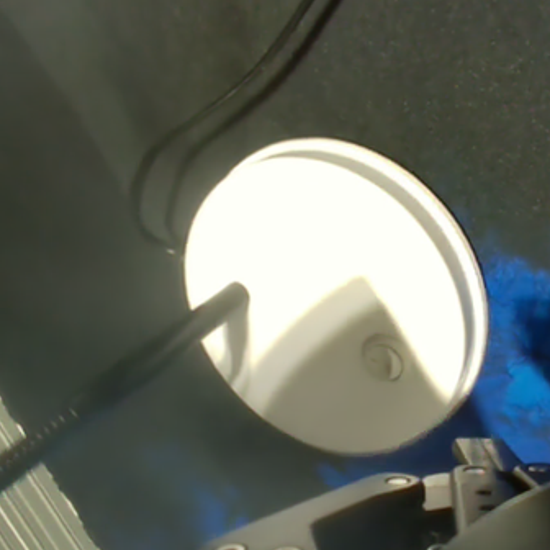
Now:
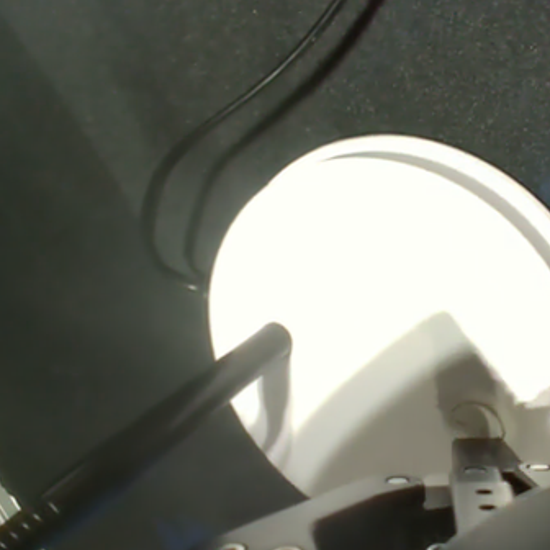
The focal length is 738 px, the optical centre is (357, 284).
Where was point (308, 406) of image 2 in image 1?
[262, 346]
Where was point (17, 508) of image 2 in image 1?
[22, 435]
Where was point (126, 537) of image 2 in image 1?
[116, 456]
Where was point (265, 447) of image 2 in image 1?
[230, 379]
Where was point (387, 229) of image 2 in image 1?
[319, 213]
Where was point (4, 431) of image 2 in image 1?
[11, 368]
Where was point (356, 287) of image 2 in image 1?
[296, 256]
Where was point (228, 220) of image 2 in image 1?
[199, 200]
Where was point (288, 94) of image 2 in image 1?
[247, 101]
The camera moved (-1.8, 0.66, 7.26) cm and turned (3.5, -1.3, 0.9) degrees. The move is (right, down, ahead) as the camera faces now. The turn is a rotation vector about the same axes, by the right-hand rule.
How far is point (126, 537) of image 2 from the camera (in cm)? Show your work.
In image 1: (116, 456)
Lens distortion: small
Corrected for the turn = (116, 456) rotated by (-3.5, 1.3, -0.9) degrees = (134, 507)
Parallax in y = 507 − 537 = -30 px
Pixels from centre = 507 − 284 = 223 px
Depth = (focal length × move down − pixels from centre × move ahead) ÷ parallax = (738 × 0.66 − 223 × 7.26) ÷ (-30) = (487.08 − 1618.98) ÷ (-30) = -1131.9 ÷ (-30) = 37.7 cm
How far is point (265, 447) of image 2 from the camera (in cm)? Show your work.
In image 1: (230, 379)
Lens distortion: small
Corrected for the turn = (230, 379) rotated by (-3.5, 1.3, -0.9) degrees = (248, 427)
Parallax in y = 427 − 447 = -20 px
Pixels from centre = 427 − 284 = 143 px
Depth = (focal length × move down − pixels from centre × move ahead) ÷ parallax = (738 × 0.66 − 143 × 7.26) ÷ (-20) = (487.08 − 1038.18) ÷ (-20) = -551.1 ÷ (-20) = 27.6 cm
